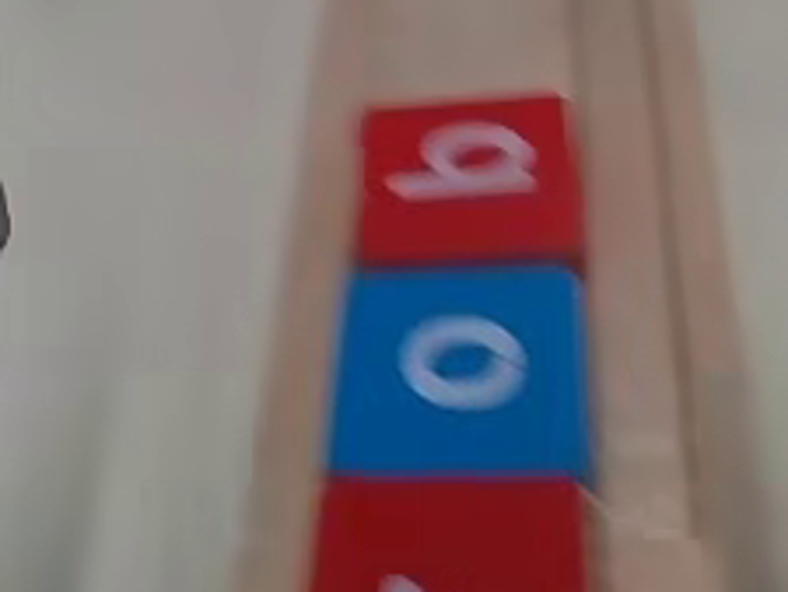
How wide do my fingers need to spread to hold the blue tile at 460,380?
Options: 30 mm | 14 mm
30 mm
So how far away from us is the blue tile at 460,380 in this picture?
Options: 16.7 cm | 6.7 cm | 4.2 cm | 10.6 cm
16.7 cm
